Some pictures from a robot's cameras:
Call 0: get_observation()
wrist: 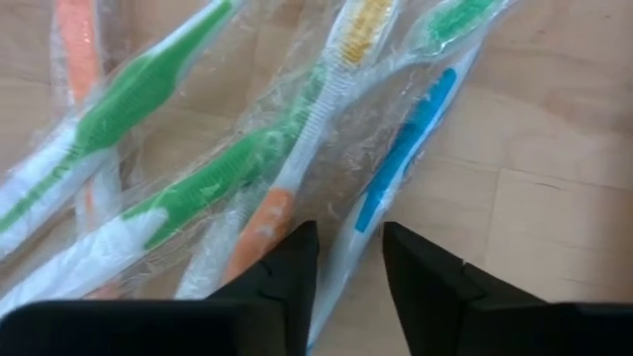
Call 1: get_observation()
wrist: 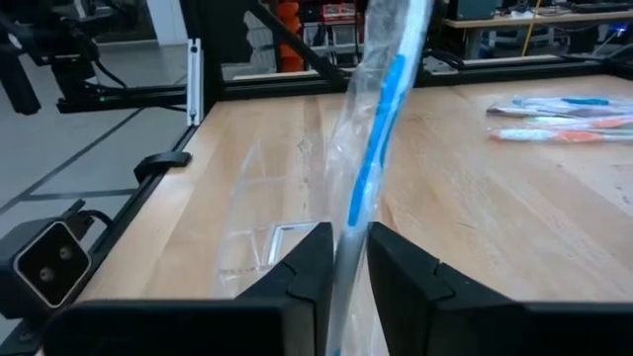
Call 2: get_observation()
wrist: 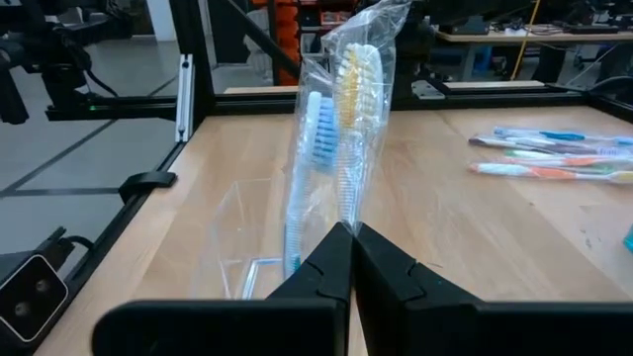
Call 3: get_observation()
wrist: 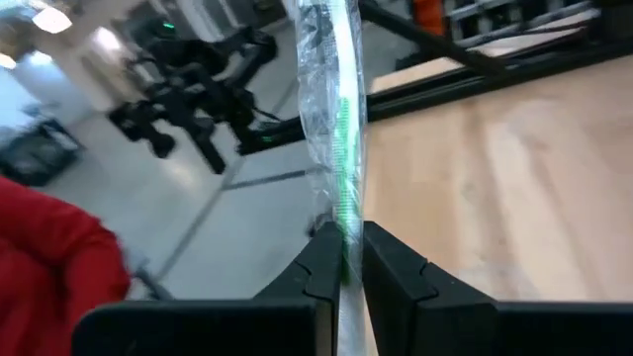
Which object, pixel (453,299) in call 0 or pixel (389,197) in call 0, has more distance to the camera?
pixel (389,197) in call 0
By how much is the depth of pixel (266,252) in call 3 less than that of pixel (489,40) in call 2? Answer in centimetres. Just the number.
25.4
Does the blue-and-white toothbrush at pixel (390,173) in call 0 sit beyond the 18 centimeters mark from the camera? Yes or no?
No.
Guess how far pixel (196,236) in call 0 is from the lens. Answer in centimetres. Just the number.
9.5
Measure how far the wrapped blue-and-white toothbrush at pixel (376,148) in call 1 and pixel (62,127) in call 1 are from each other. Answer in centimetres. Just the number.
357.2
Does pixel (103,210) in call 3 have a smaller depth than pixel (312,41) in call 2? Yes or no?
No.
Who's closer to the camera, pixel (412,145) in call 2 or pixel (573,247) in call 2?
pixel (573,247) in call 2
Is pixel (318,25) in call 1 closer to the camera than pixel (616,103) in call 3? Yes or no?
No.
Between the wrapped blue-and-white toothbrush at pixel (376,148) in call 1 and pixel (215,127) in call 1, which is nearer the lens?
wrapped blue-and-white toothbrush at pixel (376,148) in call 1
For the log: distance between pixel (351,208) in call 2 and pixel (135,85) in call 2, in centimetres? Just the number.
373.3
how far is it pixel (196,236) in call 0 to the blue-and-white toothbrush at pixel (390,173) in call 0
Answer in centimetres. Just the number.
6.2
